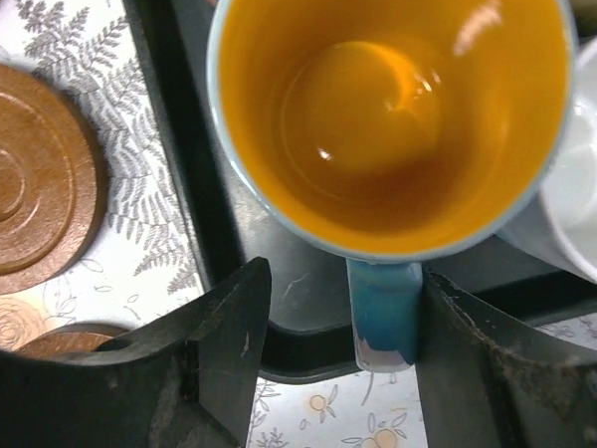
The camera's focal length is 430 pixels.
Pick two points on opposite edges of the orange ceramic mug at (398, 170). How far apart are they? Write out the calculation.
Actual span: about 7.1 cm
Opposite edges: (236, 170), (543, 170)
Span in pixels = 543 - 236 = 307 px
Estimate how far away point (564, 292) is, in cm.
21.0
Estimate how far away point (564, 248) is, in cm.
13.0
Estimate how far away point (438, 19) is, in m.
0.114
